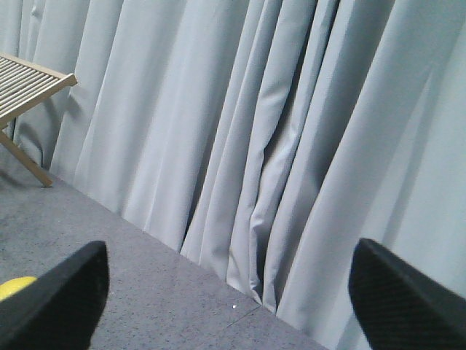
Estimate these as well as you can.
**How far does the camera sit from the yellow lemon seen at (12, 286), in mm?**
362

**For alignment with the yellow lemon seen at (12, 286), would you move the gripper left or right?**
left

**In the wrist cam view, is the yellow lemon seen at (12, 286) up or down from where the gripper points, and by how much, in mm?**
down by 169

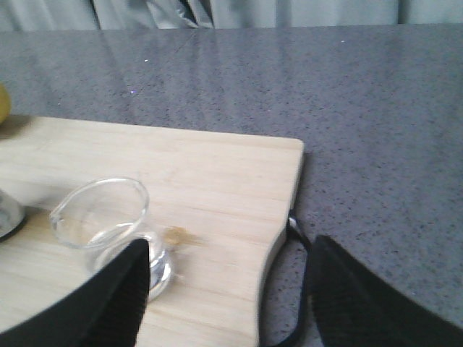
**How far does the camera sit from the lemon seen at (5, 101), in mm?**
361

**For alignment with the lemon seen at (5, 101), would you move the gripper left or right?**
left

**In the wrist cam view, is the lemon seen at (5, 101) up or down from where the gripper points, and by how much, in mm?**
up by 5

